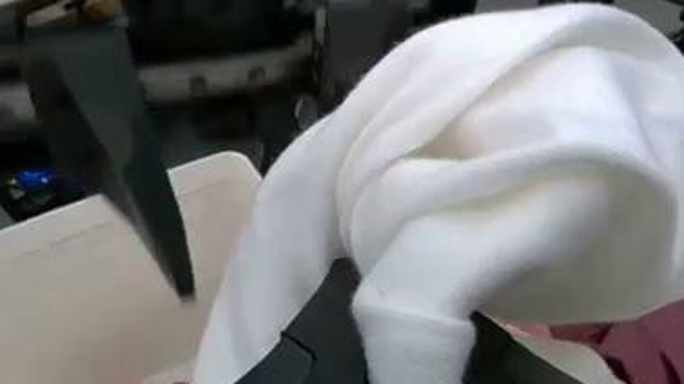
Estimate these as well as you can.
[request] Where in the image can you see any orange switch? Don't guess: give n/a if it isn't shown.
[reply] n/a
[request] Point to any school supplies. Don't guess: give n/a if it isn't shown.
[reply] n/a
